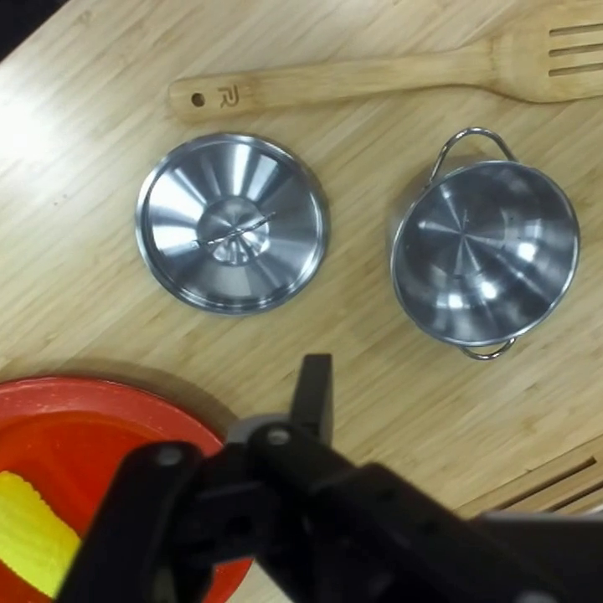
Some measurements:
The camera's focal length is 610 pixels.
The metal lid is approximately 12 cm in width.
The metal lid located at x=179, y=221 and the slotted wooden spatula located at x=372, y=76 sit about 15 cm from each other.
